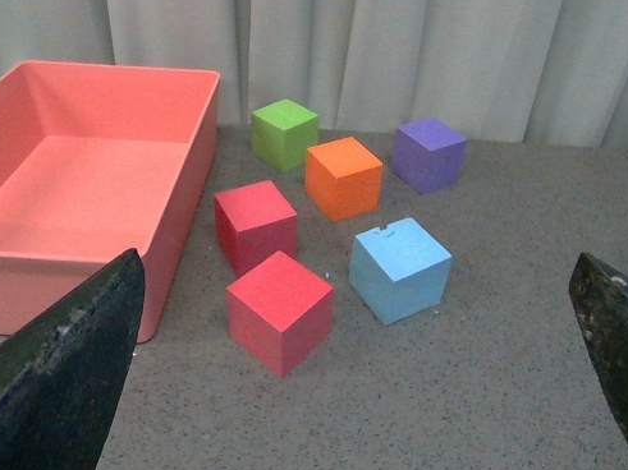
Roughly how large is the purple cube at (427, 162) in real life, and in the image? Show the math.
Actual size ≈ 9.5 cm
Endpoints: (423, 193), (433, 118)
Apparent size = √((433 − 423)² + (193 − 118)²) = 76 px
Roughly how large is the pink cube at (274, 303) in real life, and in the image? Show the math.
Actual size ≈ 7.9 cm
Endpoints: (245, 274), (315, 345)
Apparent size = √((315 − 245)² + (345 − 274)²) = 100 px
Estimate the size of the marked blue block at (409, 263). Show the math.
Actual size ≈ 9.0 cm
Endpoints: (354, 287), (446, 249)
Apparent size = √((446 − 354)² + (287 − 249)²) = 100 px
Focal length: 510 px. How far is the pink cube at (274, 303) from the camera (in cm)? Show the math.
Distance from the camera = focal length × actual size / apparent size = 510 × 7.9 / 100 = 40.3 cm
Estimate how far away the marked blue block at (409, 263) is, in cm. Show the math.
Distance from the camera = focal length × actual size / apparent size = 510 × 9.0 / 100 = 45.9 cm
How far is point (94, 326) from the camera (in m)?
0.08
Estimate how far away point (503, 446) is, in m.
0.35
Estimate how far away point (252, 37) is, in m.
0.64
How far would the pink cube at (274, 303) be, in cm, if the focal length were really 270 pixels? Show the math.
Distance from the camera = focal length × actual size / apparent size = 270 × 7.9 / 100 = 21.3 cm
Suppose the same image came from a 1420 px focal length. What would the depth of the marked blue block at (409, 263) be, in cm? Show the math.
Distance from the camera = focal length × actual size / apparent size = 1420 × 9.0 / 100 = 127.8 cm
